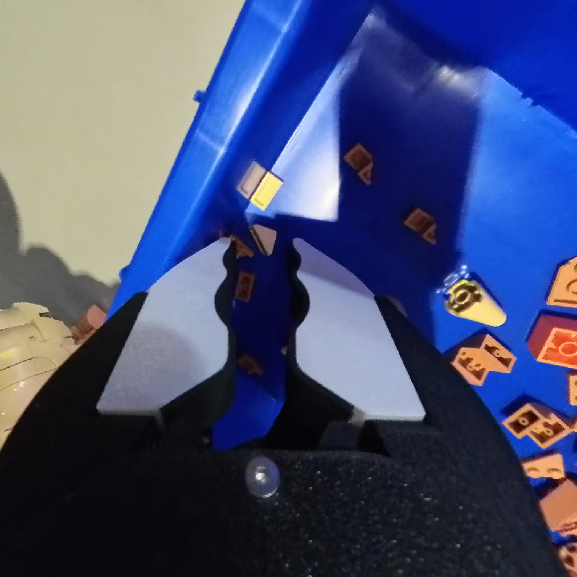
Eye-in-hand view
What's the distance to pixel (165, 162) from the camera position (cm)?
Roughly 14.4 cm from the viewpoint.
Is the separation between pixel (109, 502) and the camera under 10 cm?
Yes.
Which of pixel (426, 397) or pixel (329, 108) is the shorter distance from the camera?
It's pixel (426, 397).
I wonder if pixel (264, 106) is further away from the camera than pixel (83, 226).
No.
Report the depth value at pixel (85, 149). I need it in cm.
Roughly 15.0 cm.
